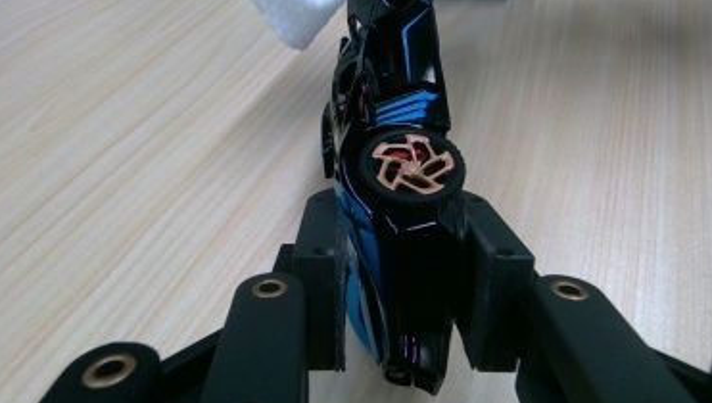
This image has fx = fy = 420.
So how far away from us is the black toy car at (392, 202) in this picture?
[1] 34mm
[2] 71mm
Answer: 2
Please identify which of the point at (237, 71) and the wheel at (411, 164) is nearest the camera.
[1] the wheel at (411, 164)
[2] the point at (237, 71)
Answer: 1
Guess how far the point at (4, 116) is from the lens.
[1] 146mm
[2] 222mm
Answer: 2
